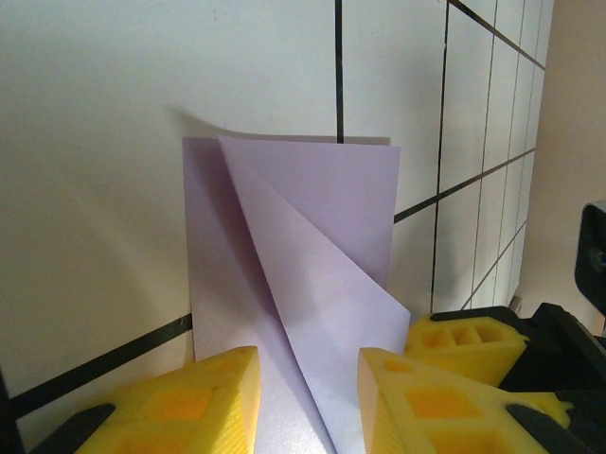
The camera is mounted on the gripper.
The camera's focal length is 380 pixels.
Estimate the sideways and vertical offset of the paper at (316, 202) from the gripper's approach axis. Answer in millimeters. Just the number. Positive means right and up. [3, 28]
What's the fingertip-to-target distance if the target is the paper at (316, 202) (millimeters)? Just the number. 48
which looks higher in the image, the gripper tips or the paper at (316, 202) the paper at (316, 202)
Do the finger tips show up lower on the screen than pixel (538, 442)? no
